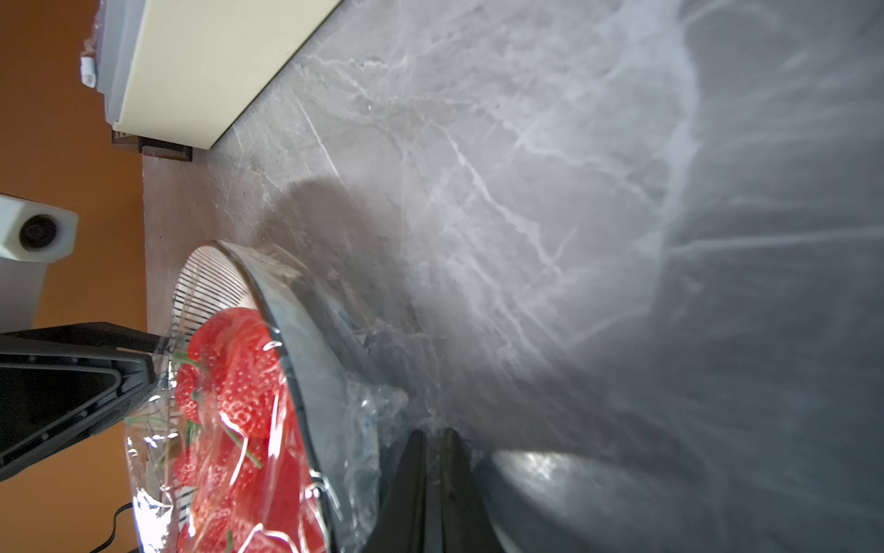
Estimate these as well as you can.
[request] Which way is the plastic wrap at <259, 432> from the fingertips, left or right, and how far? Give it in meters.
[reply] 0.06 m to the left
[request] Looking at this photo, what's the depth of the plastic wrap at <259, 432>? Give it in meters.
[reply] 0.11 m
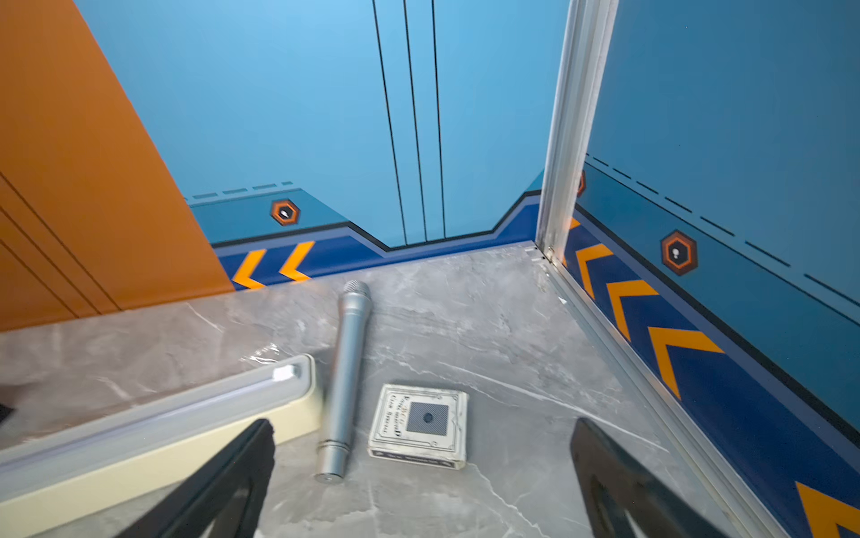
[request] Which way is the grey rod at <336, 434> from the fingertips, left or right, and how far? Give it in meters.
[reply] 0.08 m to the left
[request] Looking at this photo, what's the depth of the grey rod at <336, 434>? Give it in meters.
[reply] 0.30 m
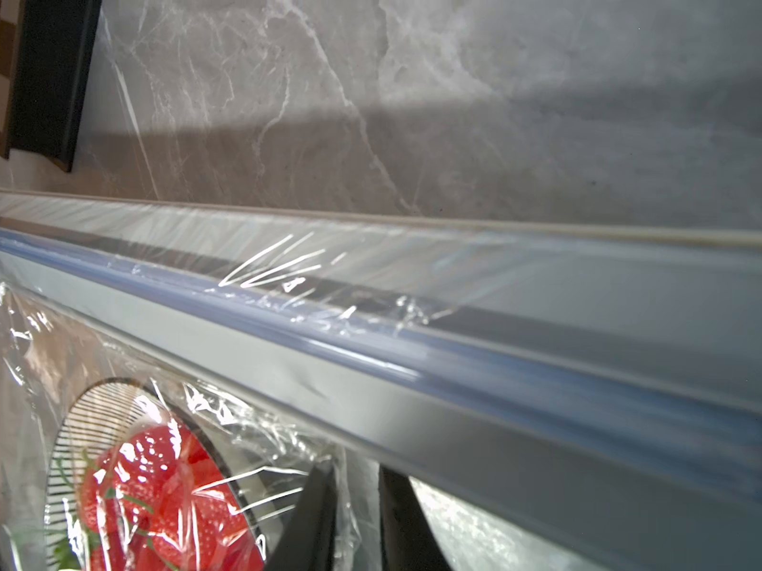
[request] Which way is the chessboard at <2, 52> from the fingertips, left or right, and how far? Give it in meters.
[reply] 0.27 m to the left
[request] Looking at this photo, what's the depth of the chessboard at <2, 52>? Give it in meters.
[reply] 0.24 m
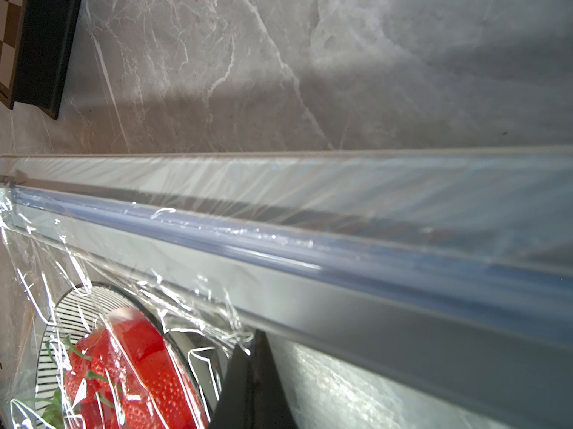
[request] Which way is the chessboard at <11, 18> from the fingertips, left or right, and how far? Give it in meters.
[reply] 0.24 m to the left
[request] Looking at this photo, what's the depth of the chessboard at <11, 18>? Give it in meters.
[reply] 0.25 m
